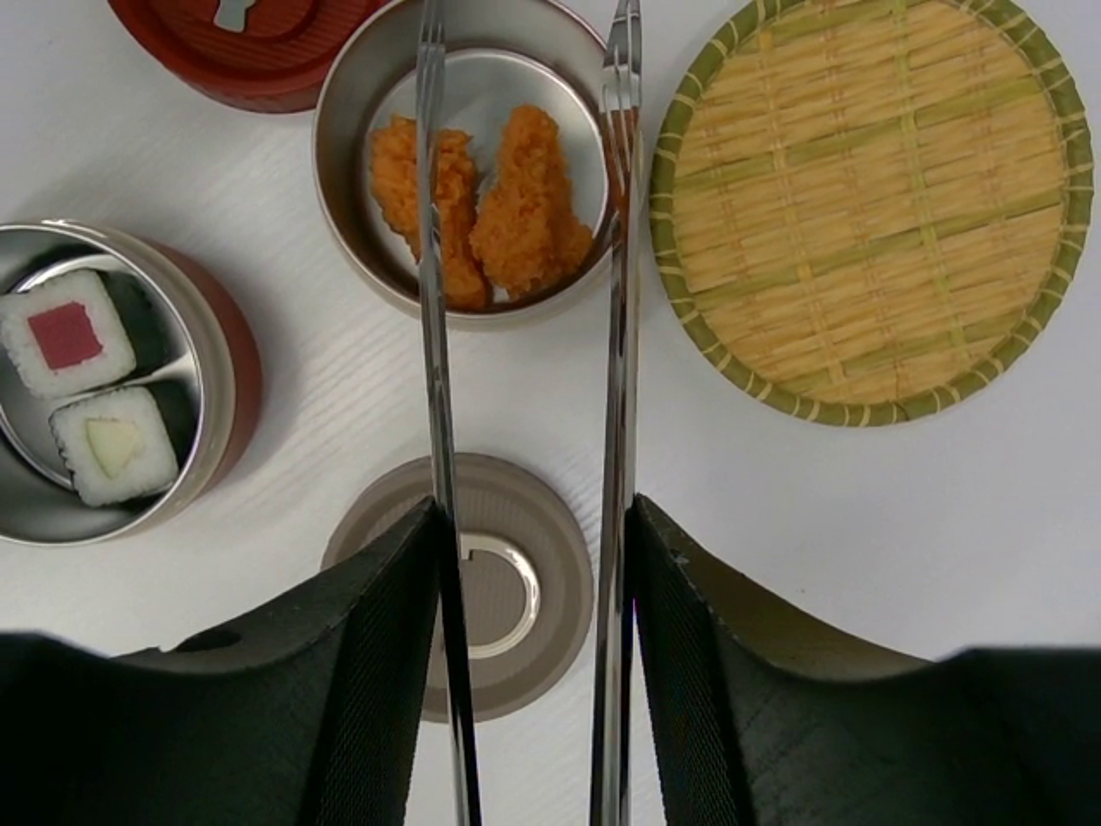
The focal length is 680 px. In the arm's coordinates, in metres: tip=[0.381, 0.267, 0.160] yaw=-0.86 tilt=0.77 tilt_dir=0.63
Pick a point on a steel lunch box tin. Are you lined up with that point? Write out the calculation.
Steel lunch box tin: pixel (346, 104)
Where the gripper would land, going straight down: (512, 430)
Error right in the picture ≈ -0.058 m
Error up in the picture ≈ 0.118 m
Picture right, in the arm's axes = (cos(yaw), sin(yaw)) = (cos(-0.86), sin(-0.86)) = (0.652, -0.758)
Picture up, in the arm's axes = (-sin(yaw), cos(yaw)) = (0.758, 0.652)
Move = error right × picture right + error up × picture up = -0.058 × (0.652, -0.758) + 0.118 × (0.758, 0.652) = (0.052, 0.121) m
New position = tip + move = (0.381, 0.267) + (0.052, 0.121) = (0.433, 0.388) m
Length of the move = √(0.052² + 0.121²) = 0.132 m
Lined up (within 0.02 m)? 0.132 ≥ 0.02, so no
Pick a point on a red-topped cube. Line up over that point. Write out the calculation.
Red-topped cube: pixel (69, 332)
Where the gripper would land, going straight down: (512, 430)
Error right in the picture ≈ -0.161 m
Error up in the picture ≈ 0.040 m
Picture right, in the arm's axes = (cos(yaw), sin(yaw)) = (cos(-0.86), sin(-0.86)) = (0.652, -0.758)
Picture up, in the arm's axes = (-sin(yaw), cos(yaw)) = (0.758, 0.652)
Move = error right × picture right + error up × picture up = -0.161 × (0.652, -0.758) + 0.040 × (0.758, 0.652) = (-0.075, 0.148) m
New position = tip + move = (0.381, 0.267) + (-0.075, 0.148) = (0.306, 0.415) m
Length of the move = √((-0.075)² + 0.148²) = 0.166 m
Lined up already (within 0.02 m)? 0.166 ≥ 0.02, so no
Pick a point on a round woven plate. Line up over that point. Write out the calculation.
Round woven plate: pixel (869, 197)
Where the gripper would land, going straight down: (512, 430)
Error right in the picture ≈ 0.146 m
Error up in the picture ≈ 0.099 m
Picture right, in the arm's axes = (cos(yaw), sin(yaw)) = (cos(-0.86), sin(-0.86)) = (0.652, -0.758)
Picture up, in the arm's axes = (-sin(yaw), cos(yaw)) = (0.758, 0.652)
Move = error right × picture right + error up × picture up = 0.146 × (0.652, -0.758) + 0.099 × (0.758, 0.652) = (0.170, -0.046) m
New position = tip + move = (0.381, 0.267) + (0.170, -0.046) = (0.551, 0.221) m
Length of the move = √(0.170² + (-0.046)²) = 0.176 m
Lined up already (within 0.02 m)? 0.176 ≥ 0.02, so no
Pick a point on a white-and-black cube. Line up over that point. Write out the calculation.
White-and-black cube: pixel (112, 444)
Where the gripper would land, going straight down: (512, 430)
Error right in the picture ≈ -0.150 m
Error up in the picture ≈ -0.001 m
Picture right, in the arm's axes = (cos(yaw), sin(yaw)) = (cos(-0.86), sin(-0.86)) = (0.652, -0.758)
Picture up, in the arm's axes = (-sin(yaw), cos(yaw)) = (0.758, 0.652)
Move = error right × picture right + error up × picture up = -0.150 × (0.652, -0.758) + (-0.001) × (0.758, 0.652) = (-0.099, 0.113) m
New position = tip + move = (0.381, 0.267) + (-0.099, 0.113) = (0.282, 0.380) m
Length of the move = √((-0.099)² + 0.113²) = 0.150 m
Lined up already (within 0.02 m)? 0.150 ≥ 0.02, so no
